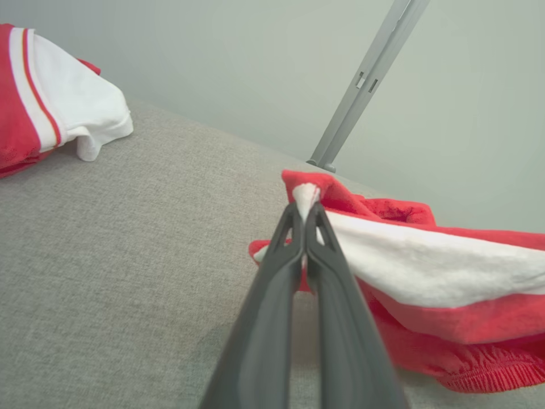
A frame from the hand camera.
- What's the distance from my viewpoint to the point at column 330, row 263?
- 0.077 meters
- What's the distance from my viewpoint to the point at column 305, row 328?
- 0.206 meters
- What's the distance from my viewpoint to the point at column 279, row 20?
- 0.583 meters
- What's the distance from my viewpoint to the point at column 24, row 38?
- 0.252 meters
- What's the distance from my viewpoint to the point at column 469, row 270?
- 0.119 meters
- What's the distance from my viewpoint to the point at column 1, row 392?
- 0.129 meters
